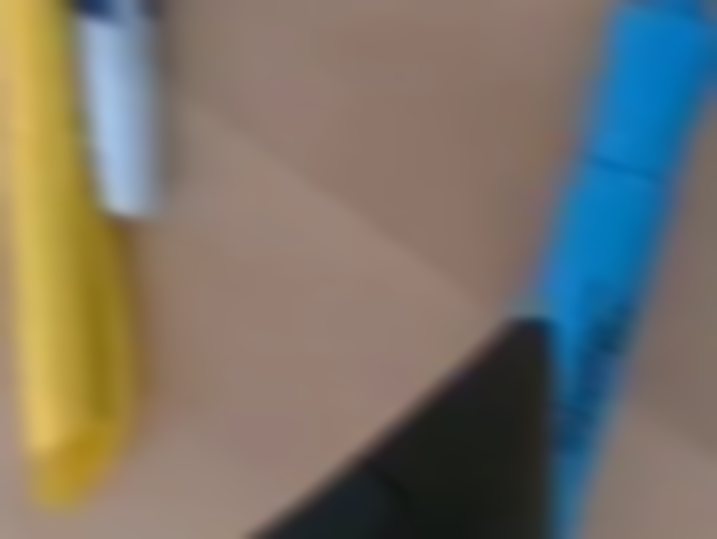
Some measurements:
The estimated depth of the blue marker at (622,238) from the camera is 157 millimetres.
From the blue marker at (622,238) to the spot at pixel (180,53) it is 74 millimetres.
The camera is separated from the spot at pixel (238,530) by 200 millimetres.
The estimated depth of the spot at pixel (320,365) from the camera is 189 millimetres.
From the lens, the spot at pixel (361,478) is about 73 millimetres away.
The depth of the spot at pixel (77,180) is 180 millimetres.
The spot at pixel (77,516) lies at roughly 205 millimetres from the camera.
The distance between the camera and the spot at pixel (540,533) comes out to 88 millimetres.
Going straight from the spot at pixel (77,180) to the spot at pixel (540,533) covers 113 millimetres.
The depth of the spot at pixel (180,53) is 177 millimetres.
